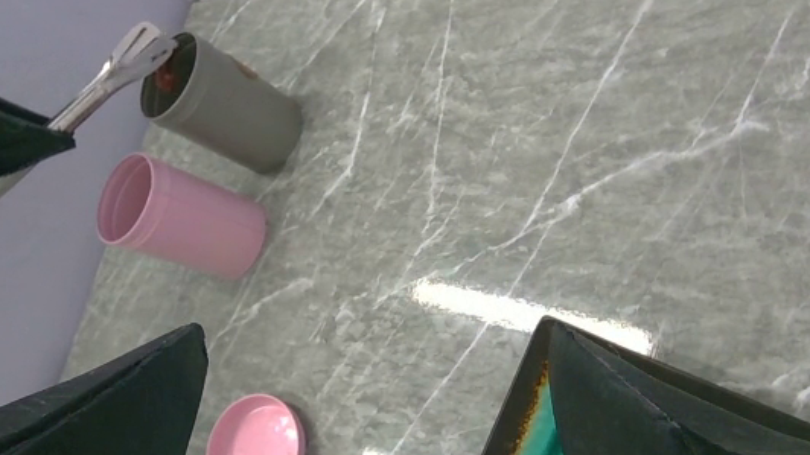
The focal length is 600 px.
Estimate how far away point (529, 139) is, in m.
0.544
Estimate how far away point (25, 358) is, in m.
0.909
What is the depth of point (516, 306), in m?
0.509
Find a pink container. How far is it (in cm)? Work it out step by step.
Position in the image: (165, 213)
Edge pixels: (102, 192), (264, 239)
Span in the image = √((264 - 102)² + (239 - 192)²) = 169 px
Physical span ≈ 18.5 cm
Distance = focal length · physical span / span in the image = 600 · 18.5 / 169 = 65.7 cm
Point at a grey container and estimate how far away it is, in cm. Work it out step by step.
Position in the image: (203, 96)
Edge pixels: (200, 144), (248, 68)
Span in the image = √((248 - 200)² + (144 - 68)²) = 90 px
Physical span ≈ 10.2 cm
Distance = focal length · physical span / span in the image = 600 · 10.2 / 90 = 68.0 cm
